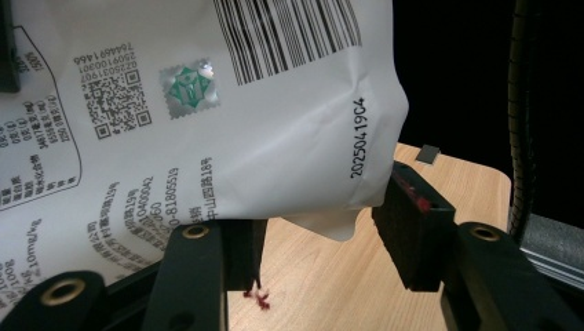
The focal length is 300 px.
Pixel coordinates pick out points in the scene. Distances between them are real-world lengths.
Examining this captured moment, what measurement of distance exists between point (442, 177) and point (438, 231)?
30.1 cm

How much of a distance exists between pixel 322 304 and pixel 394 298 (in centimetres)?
5.2

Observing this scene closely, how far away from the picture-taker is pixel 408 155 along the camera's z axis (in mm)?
377

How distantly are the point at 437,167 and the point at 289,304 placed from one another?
0.800ft

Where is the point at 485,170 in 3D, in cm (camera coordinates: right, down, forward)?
(22.6, 0.5, 34.8)

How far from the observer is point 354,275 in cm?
23.2

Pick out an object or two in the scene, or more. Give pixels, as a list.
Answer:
- barcode (288, 33)

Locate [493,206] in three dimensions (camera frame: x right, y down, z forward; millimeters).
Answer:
(202, 40, 298)

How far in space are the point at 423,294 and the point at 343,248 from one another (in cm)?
6.8

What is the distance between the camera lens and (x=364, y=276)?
0.759 feet

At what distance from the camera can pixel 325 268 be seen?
0.238m

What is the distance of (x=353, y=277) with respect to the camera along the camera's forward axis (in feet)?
0.754

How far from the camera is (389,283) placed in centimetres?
22.6

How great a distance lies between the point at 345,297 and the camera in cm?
21.7

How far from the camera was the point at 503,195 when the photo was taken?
311 mm
